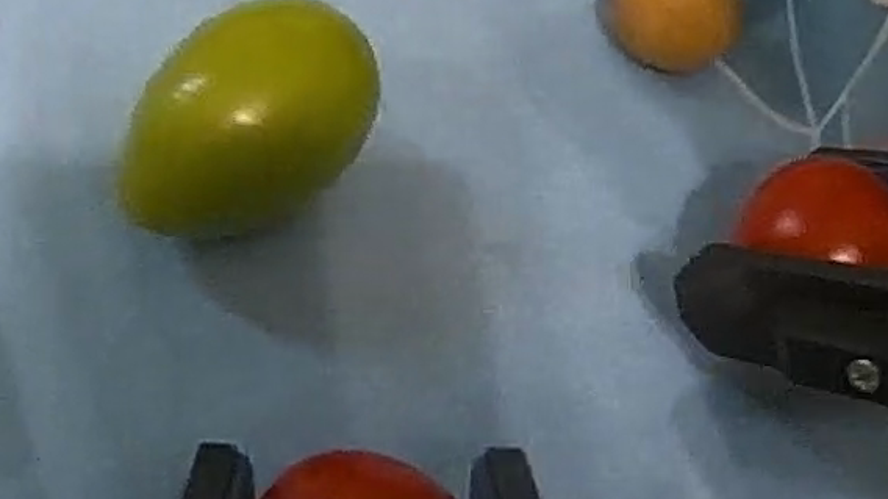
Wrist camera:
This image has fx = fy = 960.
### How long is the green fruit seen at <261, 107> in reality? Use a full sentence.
In real life, the green fruit seen at <261, 107> is about 4.5 centimetres long.

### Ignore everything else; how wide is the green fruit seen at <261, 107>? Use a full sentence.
The green fruit seen at <261, 107> has a width of 3.0 centimetres.

